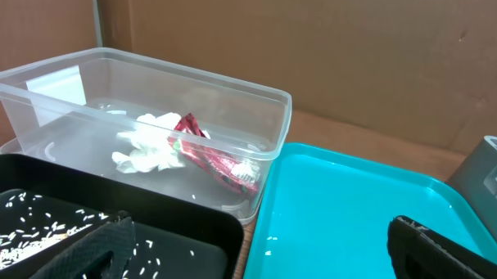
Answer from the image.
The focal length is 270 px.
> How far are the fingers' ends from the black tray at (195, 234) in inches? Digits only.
7.9
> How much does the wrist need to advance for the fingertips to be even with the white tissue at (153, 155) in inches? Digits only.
7.2
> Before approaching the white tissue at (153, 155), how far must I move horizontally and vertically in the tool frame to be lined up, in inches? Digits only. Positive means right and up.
[-4.8, -3.1]
